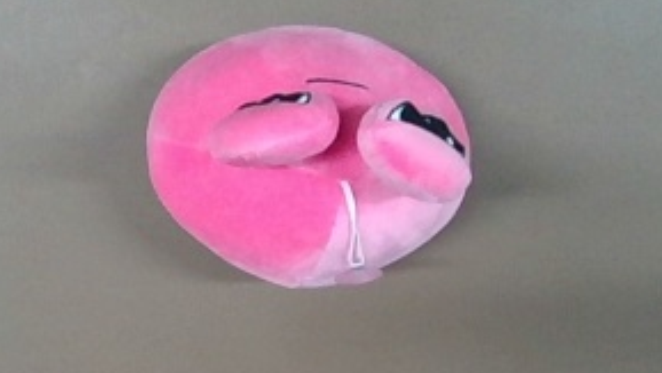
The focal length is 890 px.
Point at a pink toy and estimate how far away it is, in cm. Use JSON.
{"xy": [308, 152], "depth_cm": 41.1}
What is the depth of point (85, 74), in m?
0.58
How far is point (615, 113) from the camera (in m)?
0.57
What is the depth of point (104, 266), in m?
0.60
